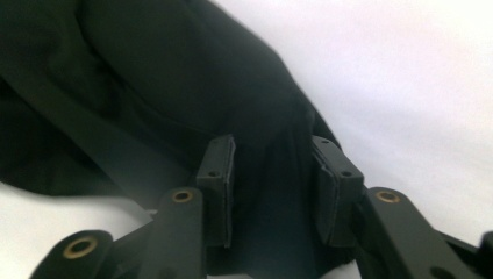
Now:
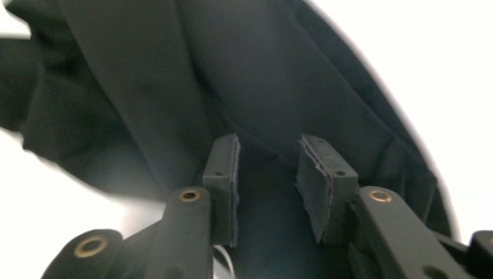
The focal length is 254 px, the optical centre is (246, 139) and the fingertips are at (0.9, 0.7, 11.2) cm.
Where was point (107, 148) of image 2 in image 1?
[48, 159]
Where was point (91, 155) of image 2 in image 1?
[33, 167]
